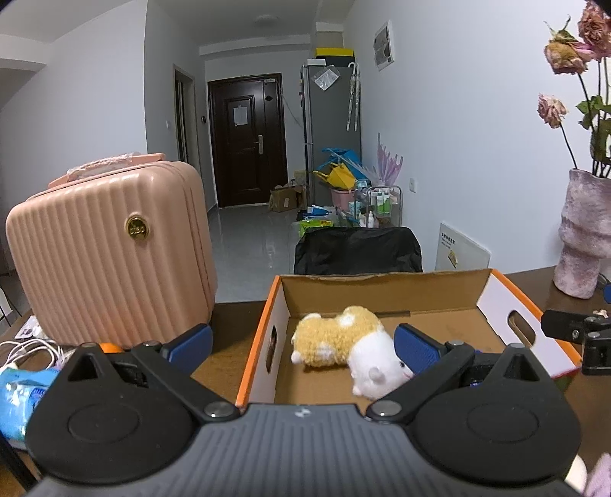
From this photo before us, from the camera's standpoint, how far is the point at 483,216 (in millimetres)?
1008

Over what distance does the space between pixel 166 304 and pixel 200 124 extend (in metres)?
4.093

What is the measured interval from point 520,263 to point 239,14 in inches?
147.82

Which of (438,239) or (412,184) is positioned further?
(412,184)

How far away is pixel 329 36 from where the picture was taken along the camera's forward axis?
2.738 m

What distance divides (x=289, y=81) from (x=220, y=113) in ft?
3.955

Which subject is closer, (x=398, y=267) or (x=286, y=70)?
(x=398, y=267)

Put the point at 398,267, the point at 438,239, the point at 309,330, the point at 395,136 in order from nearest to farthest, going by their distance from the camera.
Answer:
the point at 309,330
the point at 398,267
the point at 438,239
the point at 395,136

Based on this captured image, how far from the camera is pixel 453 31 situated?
860 mm

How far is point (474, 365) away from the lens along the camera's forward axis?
3.15 inches

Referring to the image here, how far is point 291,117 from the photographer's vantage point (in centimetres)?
414.7

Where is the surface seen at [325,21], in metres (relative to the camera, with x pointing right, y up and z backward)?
(0.267, 2.873, -2.639)

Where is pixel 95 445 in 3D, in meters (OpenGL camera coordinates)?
(-0.043, -0.039, -0.036)

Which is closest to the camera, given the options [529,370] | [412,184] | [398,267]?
[529,370]

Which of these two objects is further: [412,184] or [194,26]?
[194,26]

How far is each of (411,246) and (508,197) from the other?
44.2 centimetres

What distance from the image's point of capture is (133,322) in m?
0.304

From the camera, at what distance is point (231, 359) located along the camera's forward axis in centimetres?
33.5

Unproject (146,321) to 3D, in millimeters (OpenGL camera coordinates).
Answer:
(-192, -81, -306)

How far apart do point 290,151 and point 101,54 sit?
321.3cm

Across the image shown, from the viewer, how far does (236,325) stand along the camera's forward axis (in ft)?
1.317

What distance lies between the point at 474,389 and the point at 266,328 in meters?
0.250

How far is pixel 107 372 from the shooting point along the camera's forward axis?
66 millimetres
